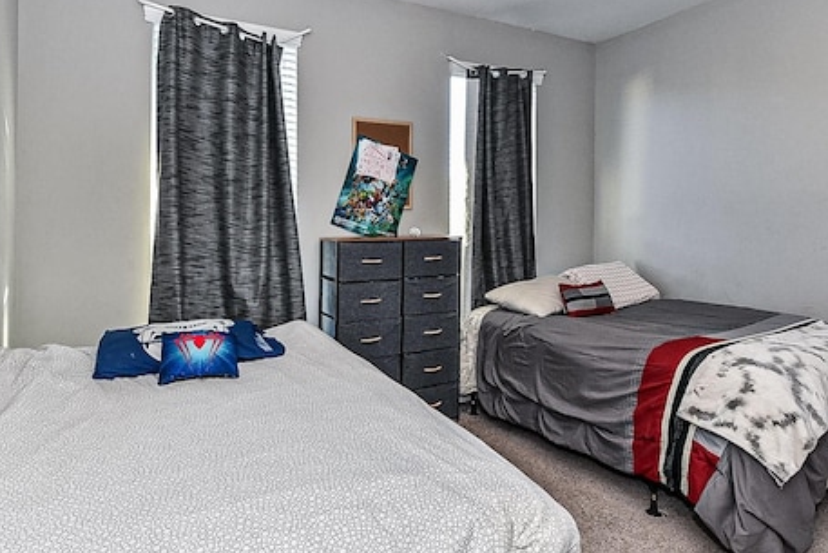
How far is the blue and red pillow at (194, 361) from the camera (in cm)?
210.5
